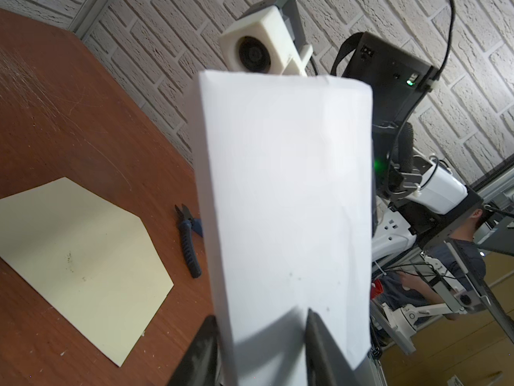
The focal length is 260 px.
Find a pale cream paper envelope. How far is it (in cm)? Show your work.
Pixel: (74, 244)
Edge pixels: (21, 192), (153, 315)
Size in pixels = √((153 - 21)² + (315 - 192)²) = 180 px
Physical size ≈ 22.0 cm
Depth = focal length · physical size / size in pixels = 260 · 22.0 / 180 = 31.8 cm
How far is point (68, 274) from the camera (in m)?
0.303
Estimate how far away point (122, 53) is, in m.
0.734
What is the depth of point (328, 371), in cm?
6.6
